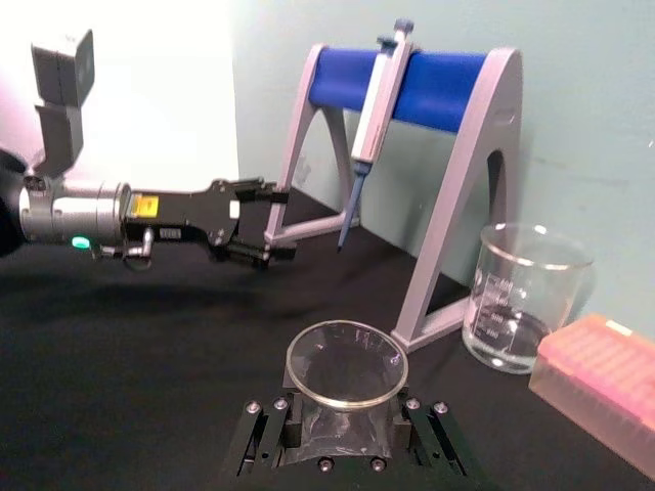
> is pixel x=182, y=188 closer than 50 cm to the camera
No
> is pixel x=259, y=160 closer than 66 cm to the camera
No
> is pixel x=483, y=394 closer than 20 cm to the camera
No
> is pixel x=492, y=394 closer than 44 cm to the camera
Yes
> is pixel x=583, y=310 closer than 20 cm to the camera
No
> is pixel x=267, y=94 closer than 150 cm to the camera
Yes
